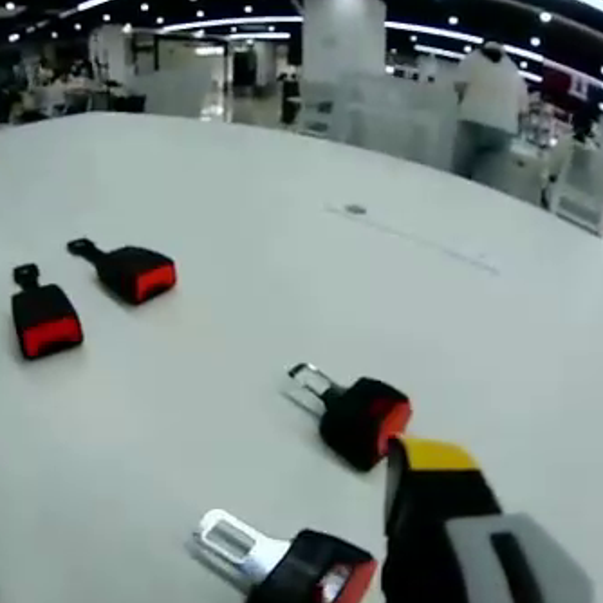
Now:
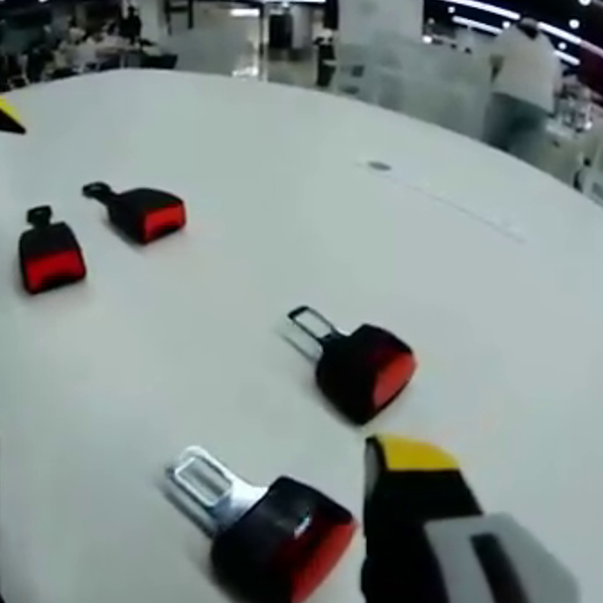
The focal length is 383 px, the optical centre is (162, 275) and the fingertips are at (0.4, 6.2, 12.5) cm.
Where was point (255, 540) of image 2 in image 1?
[286, 588]
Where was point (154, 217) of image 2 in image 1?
[145, 278]
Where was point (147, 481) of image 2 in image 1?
[173, 545]
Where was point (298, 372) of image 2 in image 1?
[303, 428]
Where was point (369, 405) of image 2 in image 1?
[373, 453]
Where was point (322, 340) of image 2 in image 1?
[323, 395]
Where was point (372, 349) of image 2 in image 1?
[372, 401]
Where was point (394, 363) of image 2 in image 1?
[392, 412]
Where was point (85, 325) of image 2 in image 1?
[86, 392]
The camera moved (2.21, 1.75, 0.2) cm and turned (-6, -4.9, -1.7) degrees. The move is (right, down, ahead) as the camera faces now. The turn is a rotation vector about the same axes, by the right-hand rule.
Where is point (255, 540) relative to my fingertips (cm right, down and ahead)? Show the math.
Same point in image 1: (286, 588)
Lens distortion: too large to triangulate
Estimated depth ~ 11.6 cm
Right of the camera ~ 3.5 cm
Down from the camera ~ 10.1 cm
From the fingertips = (right, down, depth) - fingertips = (3.5, 10.1, 11.6) - (0.4, 6.2, 12.5) = (3.1, 3.9, -0.9) cm
If I closed now, would that point be between the fingertips? no
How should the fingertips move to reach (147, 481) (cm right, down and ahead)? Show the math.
Same point in image 1: (173, 545)
Lens distortion: significant, but it mostly cancels in the depth
With the camera's turn undone = (173, 545) rotated by (6, 4.9, 1.7) degrees = (197, 491)
Shift in x = 197 - 147 = 50 px
Pixels from centre = 197 - 162 = 35 px
Depth = (focal length * move right - pixels from centre * move ahead) / shift = (383 * 2.21 - 35 * 0.2) / 50 = (846.43 - 7) / 50 = 839.43 / 50 = 16.8 cm
Right of the camera ~ -0.7 cm
Down from the camera ~ 10.1 cm
From the fingertips = (right, down, depth) - fingertips = (-0.7, 10.1, 16.8) - (0.4, 6.2, 12.5) = (-1.1, 3.9, 4.3) cm
If I closed now, would that point be between the fingertips? no
